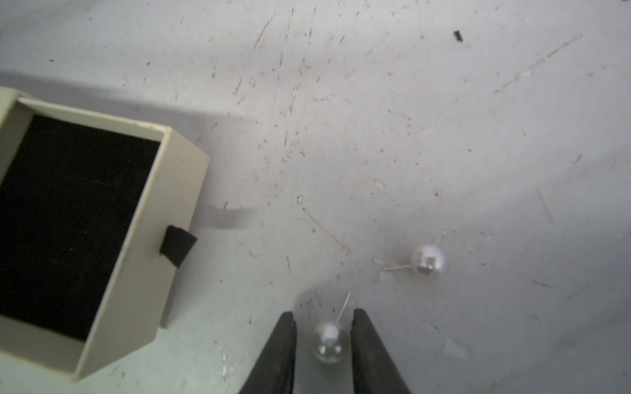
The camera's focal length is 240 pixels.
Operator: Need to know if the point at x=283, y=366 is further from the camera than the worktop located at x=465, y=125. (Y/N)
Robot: N.
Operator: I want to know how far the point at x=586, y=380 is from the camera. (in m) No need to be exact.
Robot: 0.09 m.
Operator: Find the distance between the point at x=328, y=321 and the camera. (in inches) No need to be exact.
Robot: 4 in.
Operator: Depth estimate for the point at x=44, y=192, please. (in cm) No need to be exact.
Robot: 10 cm.
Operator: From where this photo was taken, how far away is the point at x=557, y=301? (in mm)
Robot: 97 mm.
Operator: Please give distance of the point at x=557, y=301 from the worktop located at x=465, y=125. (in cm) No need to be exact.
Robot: 8 cm.
